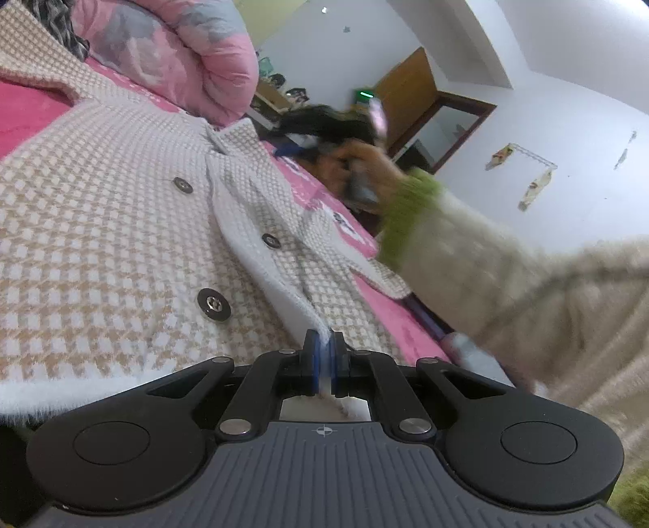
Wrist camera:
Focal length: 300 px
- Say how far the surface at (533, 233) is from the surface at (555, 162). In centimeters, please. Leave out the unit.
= 58.1
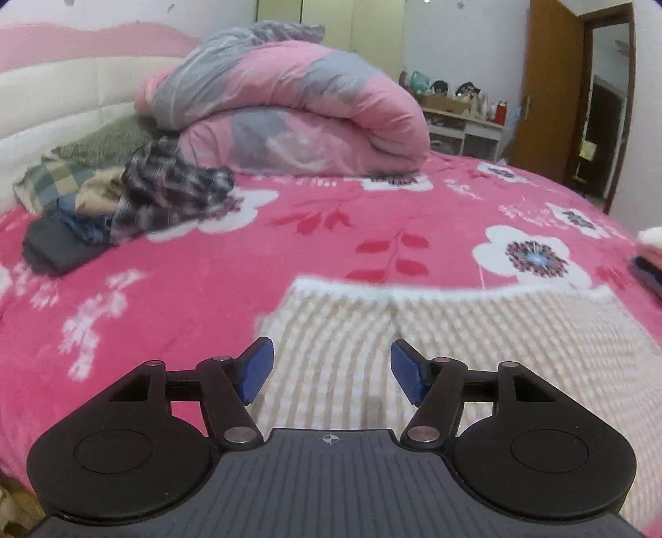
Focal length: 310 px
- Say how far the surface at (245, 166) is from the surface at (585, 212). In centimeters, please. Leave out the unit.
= 110.3
